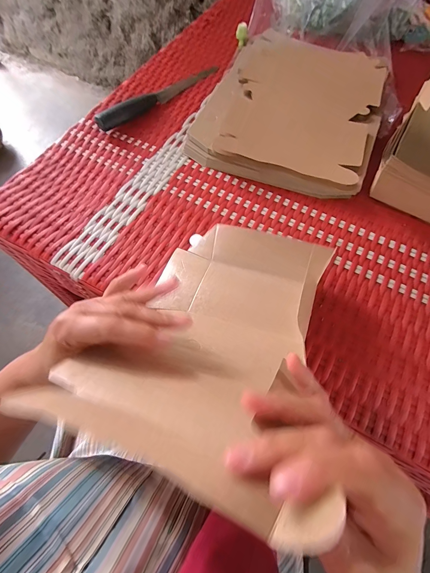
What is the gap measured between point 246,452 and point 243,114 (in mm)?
435

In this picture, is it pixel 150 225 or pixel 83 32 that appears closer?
pixel 150 225

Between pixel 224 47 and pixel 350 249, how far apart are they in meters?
0.49

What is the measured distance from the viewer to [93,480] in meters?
0.23

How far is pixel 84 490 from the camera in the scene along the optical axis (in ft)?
0.73

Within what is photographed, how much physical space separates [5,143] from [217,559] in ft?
6.18

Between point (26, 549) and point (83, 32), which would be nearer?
point (26, 549)

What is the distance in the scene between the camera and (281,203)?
390 millimetres

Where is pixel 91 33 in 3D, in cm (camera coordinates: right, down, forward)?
(-63.2, -129.5, 145.9)

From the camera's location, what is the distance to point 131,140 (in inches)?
17.21

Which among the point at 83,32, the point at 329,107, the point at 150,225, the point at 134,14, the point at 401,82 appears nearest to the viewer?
the point at 150,225

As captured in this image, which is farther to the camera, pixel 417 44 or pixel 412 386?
pixel 417 44

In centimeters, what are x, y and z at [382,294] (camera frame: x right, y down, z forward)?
(19.4, 0.9, 32.9)

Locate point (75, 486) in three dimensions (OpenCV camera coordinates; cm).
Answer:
(-10.9, 15.6, 22.2)

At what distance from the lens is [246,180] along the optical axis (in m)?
0.41

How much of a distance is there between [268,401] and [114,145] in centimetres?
43.0

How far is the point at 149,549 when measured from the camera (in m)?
0.20

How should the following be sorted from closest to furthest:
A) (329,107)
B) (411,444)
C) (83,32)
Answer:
1. (411,444)
2. (329,107)
3. (83,32)

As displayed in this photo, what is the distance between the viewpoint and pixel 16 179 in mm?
386

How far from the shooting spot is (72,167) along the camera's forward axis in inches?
16.02

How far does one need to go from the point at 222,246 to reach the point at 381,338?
202mm

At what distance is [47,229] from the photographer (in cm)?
35.7

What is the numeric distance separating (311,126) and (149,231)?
283mm
